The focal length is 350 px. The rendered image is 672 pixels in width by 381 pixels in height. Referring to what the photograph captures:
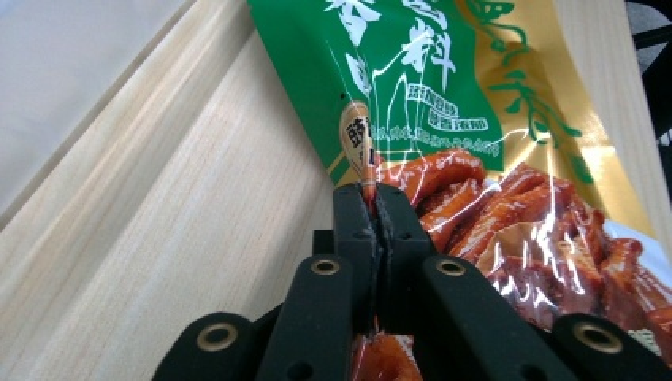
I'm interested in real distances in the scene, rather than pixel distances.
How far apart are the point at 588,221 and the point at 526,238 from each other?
0.029 meters

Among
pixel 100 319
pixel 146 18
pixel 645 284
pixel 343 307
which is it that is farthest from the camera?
pixel 146 18

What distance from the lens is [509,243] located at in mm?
112

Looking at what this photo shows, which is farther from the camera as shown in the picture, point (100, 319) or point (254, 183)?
point (254, 183)

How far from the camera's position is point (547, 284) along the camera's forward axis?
10.7 centimetres

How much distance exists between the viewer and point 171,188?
0.114 meters

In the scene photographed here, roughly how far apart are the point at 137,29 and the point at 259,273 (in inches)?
4.18

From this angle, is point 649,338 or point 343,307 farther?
point 649,338

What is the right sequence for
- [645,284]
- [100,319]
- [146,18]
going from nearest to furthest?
[100,319] → [645,284] → [146,18]

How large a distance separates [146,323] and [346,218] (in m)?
0.065

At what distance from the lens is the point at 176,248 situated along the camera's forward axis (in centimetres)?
10.6

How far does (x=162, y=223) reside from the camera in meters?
0.109

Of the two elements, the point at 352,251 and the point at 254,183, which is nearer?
the point at 352,251

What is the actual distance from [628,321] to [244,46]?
171 mm

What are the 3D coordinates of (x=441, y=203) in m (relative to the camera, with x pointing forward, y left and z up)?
(0.112, -0.034, -0.004)

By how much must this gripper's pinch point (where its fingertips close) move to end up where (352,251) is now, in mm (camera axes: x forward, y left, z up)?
(-39, 6, -6)

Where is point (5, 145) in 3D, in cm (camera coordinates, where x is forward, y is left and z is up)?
(9.1, 8.8, 1.2)

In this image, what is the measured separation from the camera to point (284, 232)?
11.4 centimetres

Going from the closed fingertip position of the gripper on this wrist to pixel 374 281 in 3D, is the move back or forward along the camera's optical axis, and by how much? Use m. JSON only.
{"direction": "back", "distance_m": 0.036}

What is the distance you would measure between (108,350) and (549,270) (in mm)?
131

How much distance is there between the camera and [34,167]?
0.330 feet

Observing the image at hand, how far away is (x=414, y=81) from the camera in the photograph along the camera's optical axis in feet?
0.359

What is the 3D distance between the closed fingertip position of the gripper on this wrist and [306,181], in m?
0.025

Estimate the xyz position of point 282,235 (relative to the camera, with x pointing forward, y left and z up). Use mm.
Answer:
(113, 18, -15)

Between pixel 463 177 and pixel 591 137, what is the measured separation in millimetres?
67

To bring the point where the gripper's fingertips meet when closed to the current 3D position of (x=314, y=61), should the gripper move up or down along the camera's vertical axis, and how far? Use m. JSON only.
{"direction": "up", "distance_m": 0.044}

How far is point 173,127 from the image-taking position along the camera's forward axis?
4.88 inches
